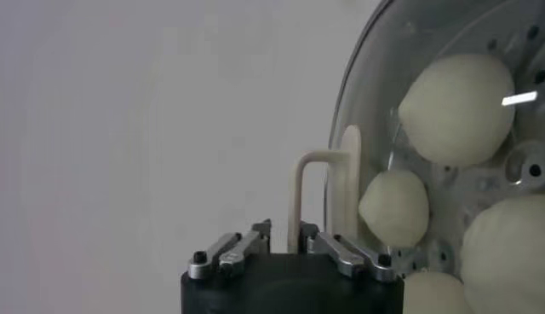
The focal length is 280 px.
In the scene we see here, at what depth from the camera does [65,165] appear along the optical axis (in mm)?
514

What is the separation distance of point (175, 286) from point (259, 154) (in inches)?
11.31

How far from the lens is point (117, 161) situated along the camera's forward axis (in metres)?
0.516

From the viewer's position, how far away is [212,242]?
516 mm

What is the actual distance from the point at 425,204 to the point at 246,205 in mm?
327

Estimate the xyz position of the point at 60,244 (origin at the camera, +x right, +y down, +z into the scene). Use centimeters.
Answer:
(-39.8, 16.0, 51.5)

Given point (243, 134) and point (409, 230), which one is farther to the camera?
point (243, 134)

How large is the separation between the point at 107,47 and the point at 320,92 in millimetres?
399

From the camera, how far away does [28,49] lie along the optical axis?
501 millimetres

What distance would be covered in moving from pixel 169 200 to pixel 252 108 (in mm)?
228

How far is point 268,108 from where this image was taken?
521mm

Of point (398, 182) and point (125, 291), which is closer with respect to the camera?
point (398, 182)

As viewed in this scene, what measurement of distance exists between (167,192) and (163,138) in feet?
0.326

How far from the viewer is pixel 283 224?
1.721ft

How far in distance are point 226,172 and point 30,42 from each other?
1.393 ft

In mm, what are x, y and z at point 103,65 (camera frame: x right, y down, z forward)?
(-311, -169, 507)

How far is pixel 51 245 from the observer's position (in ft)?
1.690

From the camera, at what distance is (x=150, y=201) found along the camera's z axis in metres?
0.517

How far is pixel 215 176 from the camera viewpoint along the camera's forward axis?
518 millimetres

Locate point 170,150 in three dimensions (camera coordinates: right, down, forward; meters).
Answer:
(-0.191, -0.014, 0.518)

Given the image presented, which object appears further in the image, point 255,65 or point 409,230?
point 255,65
